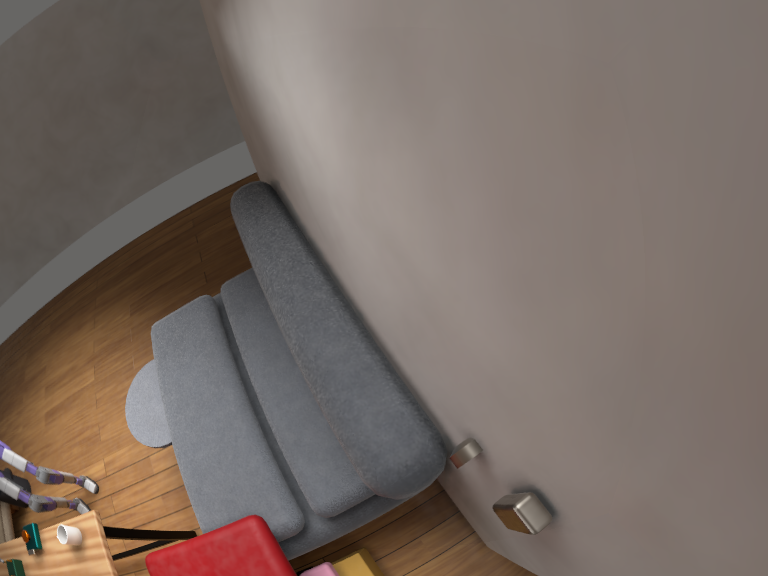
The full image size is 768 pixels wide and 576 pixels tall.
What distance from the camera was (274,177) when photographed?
1.197 metres

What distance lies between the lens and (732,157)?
63 mm

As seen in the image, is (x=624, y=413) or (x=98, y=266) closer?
(x=624, y=413)

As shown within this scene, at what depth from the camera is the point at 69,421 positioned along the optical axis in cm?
156.4

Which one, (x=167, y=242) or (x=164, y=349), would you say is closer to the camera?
(x=164, y=349)

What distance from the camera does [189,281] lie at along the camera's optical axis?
2.248 m

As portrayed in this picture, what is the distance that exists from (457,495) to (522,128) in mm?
1273

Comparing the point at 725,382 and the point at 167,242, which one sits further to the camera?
the point at 167,242

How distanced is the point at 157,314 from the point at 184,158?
217.4 centimetres

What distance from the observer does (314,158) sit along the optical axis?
54.9cm

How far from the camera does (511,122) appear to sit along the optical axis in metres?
0.157

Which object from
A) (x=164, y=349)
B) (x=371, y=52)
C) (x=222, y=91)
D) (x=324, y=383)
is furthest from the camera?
(x=222, y=91)

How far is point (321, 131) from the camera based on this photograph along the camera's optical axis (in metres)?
0.444

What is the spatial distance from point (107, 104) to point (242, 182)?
6.161 ft

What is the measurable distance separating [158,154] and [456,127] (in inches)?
161.47

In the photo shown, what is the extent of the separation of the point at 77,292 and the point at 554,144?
151.97 inches

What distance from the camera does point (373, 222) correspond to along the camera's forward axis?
17.43 inches

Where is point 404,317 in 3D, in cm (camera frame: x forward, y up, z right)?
(53.4, -4.8, 3.3)

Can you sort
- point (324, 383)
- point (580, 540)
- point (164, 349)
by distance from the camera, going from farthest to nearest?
point (164, 349) → point (324, 383) → point (580, 540)

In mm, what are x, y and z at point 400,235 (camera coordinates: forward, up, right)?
(382, 61, 19)

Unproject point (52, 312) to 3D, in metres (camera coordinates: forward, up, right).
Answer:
(2.227, -0.255, -3.450)

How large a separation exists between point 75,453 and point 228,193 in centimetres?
263.9

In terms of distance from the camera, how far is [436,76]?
0.186m
